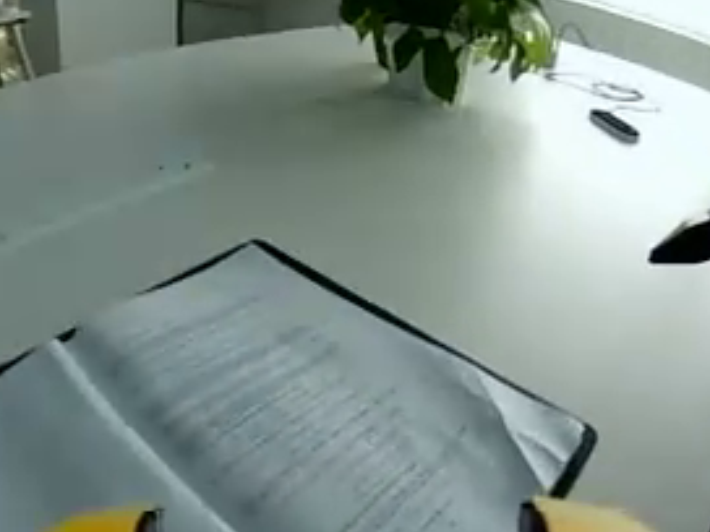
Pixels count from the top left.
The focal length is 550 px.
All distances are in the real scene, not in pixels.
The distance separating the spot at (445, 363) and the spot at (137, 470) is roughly 202mm.
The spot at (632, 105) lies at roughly 1061mm from the camera.
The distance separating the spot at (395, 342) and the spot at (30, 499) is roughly 252mm.
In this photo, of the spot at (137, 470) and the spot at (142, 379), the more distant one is the spot at (142, 379).
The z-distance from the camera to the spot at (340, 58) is 1104mm.
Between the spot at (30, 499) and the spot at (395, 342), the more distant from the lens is the spot at (395, 342).
